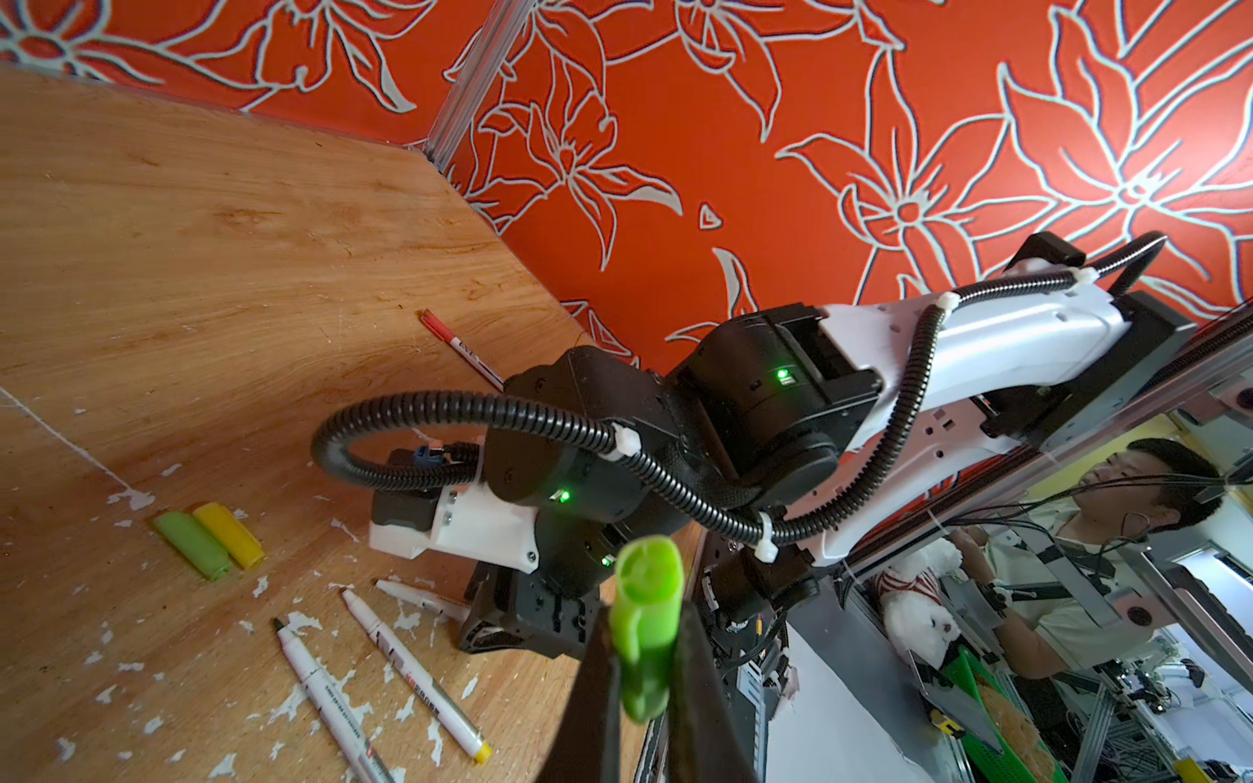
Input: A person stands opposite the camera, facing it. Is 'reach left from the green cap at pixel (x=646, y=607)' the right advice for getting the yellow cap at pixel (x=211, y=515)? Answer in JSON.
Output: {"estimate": "no"}
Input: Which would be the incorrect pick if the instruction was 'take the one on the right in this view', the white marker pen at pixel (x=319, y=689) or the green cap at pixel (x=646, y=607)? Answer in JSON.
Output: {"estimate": "the white marker pen"}
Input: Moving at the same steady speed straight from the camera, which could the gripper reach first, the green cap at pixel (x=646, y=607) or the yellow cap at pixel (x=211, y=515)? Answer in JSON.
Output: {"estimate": "the green cap"}
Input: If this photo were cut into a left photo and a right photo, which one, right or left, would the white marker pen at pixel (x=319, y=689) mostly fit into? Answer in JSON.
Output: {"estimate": "left"}
